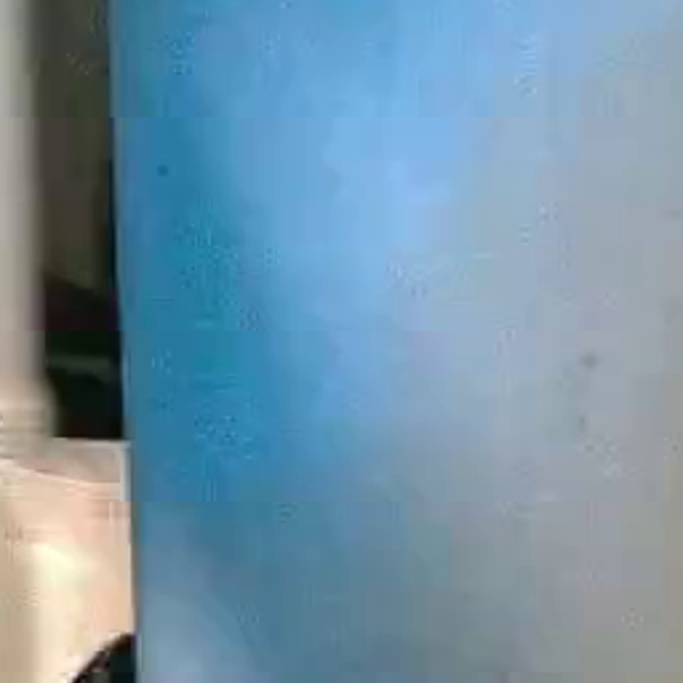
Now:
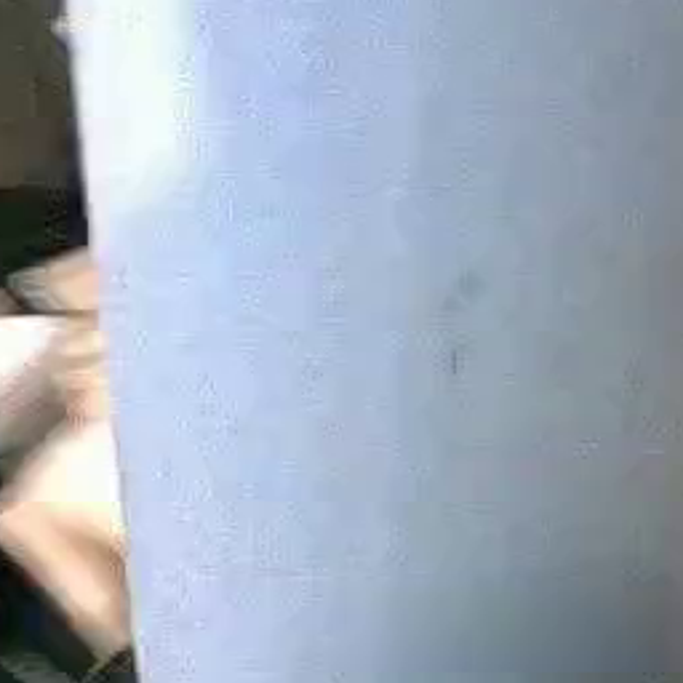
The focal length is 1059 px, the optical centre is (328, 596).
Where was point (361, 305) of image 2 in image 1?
moved
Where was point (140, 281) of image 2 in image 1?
moved
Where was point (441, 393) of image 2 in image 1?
moved
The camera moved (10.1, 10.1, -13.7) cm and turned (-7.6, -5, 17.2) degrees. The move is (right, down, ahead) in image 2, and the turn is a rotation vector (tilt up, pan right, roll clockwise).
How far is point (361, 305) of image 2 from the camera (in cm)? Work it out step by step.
Same point in image 1: it moved, so can't triangulate
Depth ~ 4.5 cm
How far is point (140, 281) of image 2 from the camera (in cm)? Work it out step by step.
Same point in image 1: it moved, so can't triangulate
Depth ~ 5.1 cm
